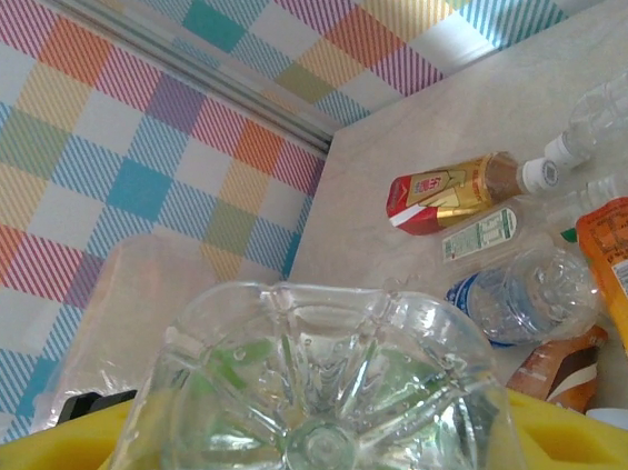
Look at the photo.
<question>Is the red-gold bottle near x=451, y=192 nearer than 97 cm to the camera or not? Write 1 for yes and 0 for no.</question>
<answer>1</answer>
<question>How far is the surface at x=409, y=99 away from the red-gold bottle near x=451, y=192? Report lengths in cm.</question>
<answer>30.7</answer>
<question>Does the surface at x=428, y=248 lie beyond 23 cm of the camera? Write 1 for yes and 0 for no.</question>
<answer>1</answer>
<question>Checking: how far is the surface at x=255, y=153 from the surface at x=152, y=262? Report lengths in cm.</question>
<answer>39.2</answer>
